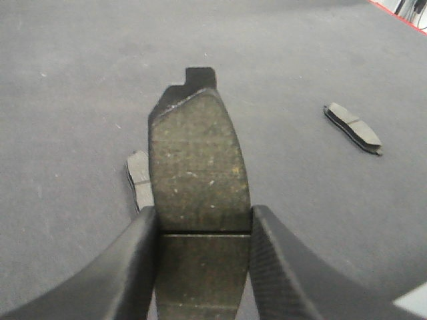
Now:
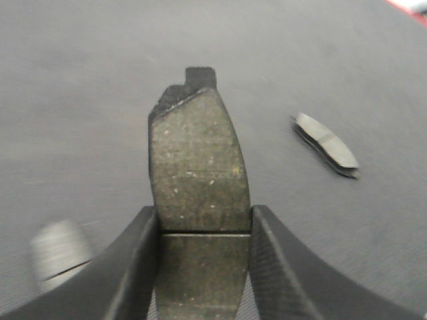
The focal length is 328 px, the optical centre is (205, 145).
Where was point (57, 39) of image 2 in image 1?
[130, 36]
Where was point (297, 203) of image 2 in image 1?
[326, 167]
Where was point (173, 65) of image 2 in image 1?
[223, 60]
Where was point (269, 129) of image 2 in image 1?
[304, 112]
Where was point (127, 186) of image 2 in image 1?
hidden
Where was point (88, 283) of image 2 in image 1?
on the gripper
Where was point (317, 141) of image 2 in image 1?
[346, 123]
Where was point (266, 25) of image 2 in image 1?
[303, 38]
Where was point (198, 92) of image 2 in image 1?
moved
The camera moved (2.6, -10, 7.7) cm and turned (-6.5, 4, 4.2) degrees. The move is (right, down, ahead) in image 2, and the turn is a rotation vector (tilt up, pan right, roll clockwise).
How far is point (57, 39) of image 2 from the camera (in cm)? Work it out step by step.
Same point in image 1: (130, 36)
Lens distortion: small
Without the rotation = (130, 36) rotated by (6.5, -4, -4.2) degrees = (92, -3)
Parallax in y = -3 - 39 = -42 px
Pixels from centre = -3 - 145 = -148 px
Depth = (focal length * move down - pixels from centre * move ahead) / parallax = (328 * (-10) - (-148) * 7.7) / (-42) = (-3280 - (-1139.6)) / (-42) = -2140.4 / (-42) = 51.0 cm
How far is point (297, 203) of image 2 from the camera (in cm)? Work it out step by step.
Same point in image 1: (326, 167)
Lens distortion: small
Without the rotation = (326, 167) rotated by (6.5, -4, -4.2) degrees = (301, 122)
Parallax in y = 122 - 203 = -81 px
Pixels from centre = 122 - 145 = -23 px
Depth = (focal length * move down - pixels from centre * move ahead) / parallax = (328 * (-10) - (-23) * 7.7) / (-81) = (-3280 - (-177.1)) / (-81) = -3102.9 / (-81) = 38.3 cm
